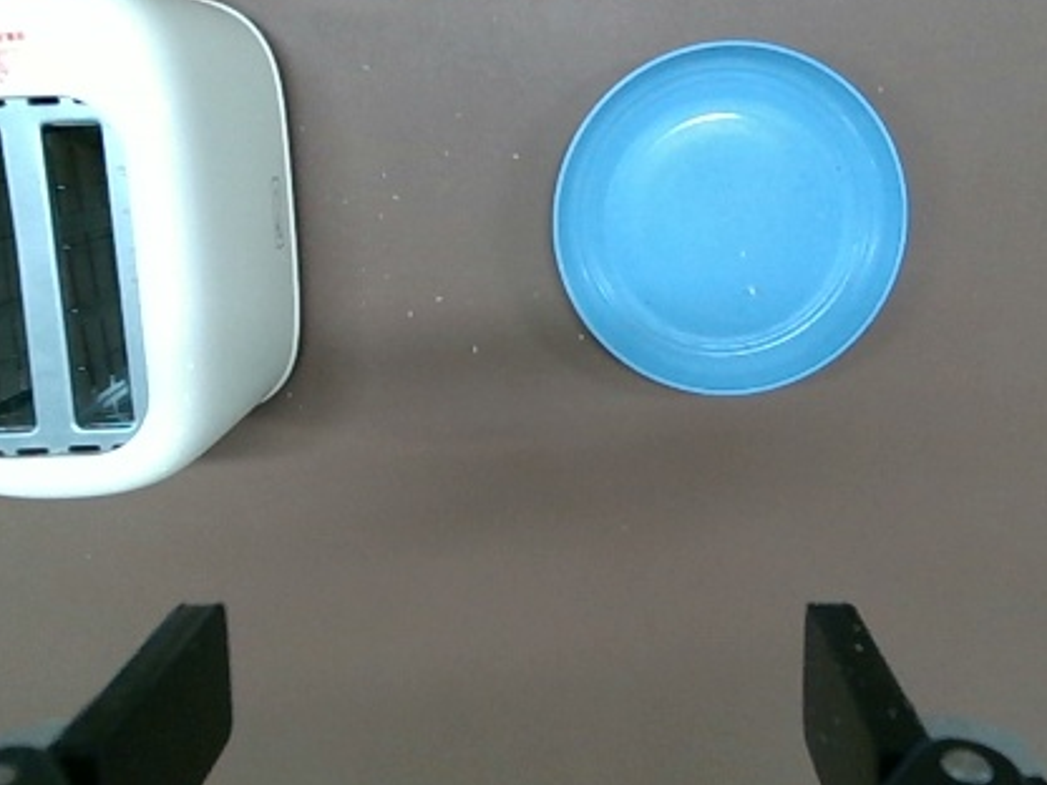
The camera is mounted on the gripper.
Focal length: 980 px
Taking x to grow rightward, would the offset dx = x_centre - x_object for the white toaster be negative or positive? positive
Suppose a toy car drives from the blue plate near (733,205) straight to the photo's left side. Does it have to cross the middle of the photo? yes
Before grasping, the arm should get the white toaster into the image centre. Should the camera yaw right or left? left
